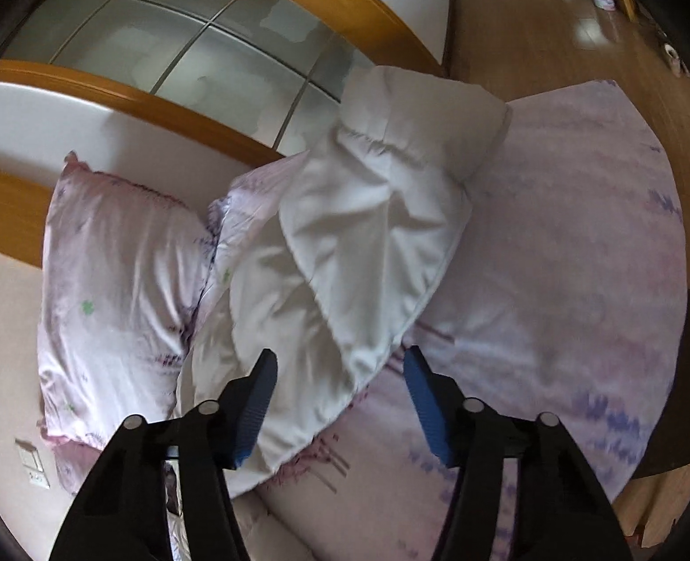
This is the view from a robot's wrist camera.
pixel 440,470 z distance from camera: 8.7 cm
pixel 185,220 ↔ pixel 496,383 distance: 41.5 cm
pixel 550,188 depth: 8.4 cm
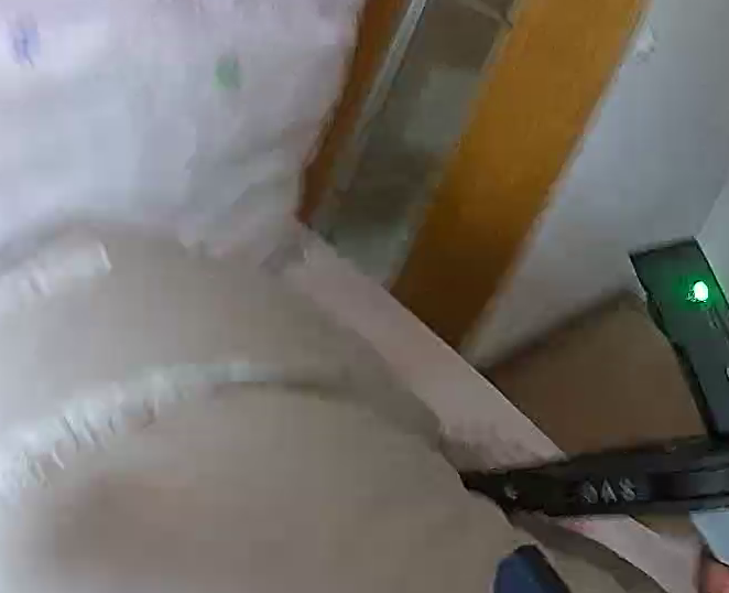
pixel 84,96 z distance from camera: 32.0 cm
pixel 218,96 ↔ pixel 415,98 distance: 112.0 cm
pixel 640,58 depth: 145.1 cm
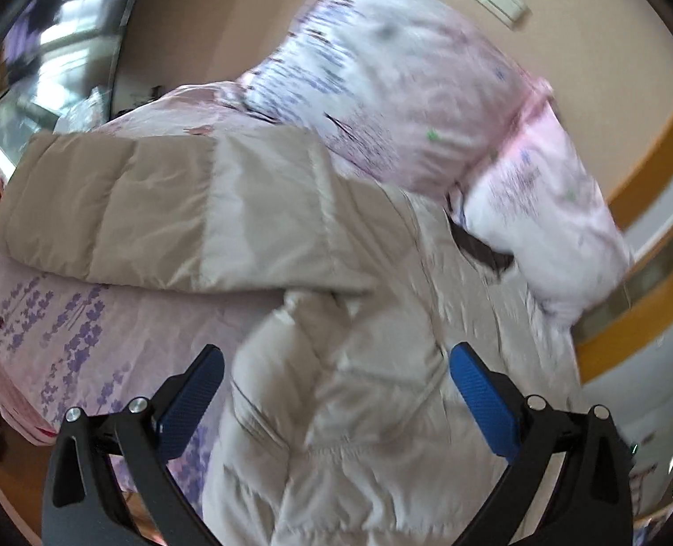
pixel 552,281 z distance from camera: 46.9 cm
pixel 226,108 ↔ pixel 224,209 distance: 31.8 cm
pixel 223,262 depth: 18.6 cm
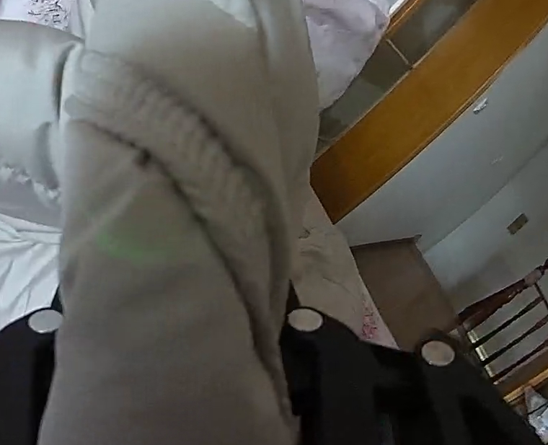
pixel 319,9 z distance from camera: 49.0 cm
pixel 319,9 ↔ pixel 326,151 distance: 137.7 cm
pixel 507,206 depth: 362.9 cm
